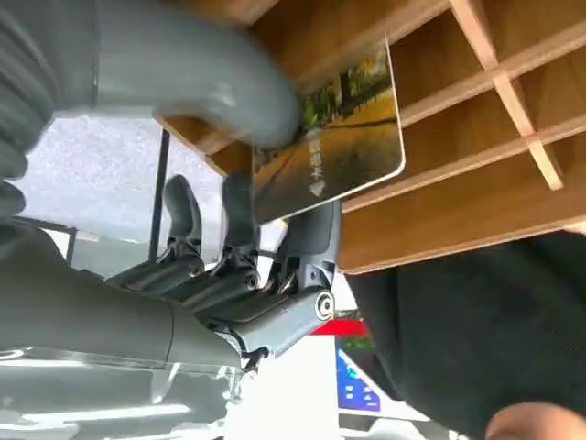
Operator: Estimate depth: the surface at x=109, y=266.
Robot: Approx. 2.997 m.
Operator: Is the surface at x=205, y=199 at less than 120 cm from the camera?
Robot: Nope.
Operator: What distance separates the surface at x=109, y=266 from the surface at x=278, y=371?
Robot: Approx. 1.698 m.
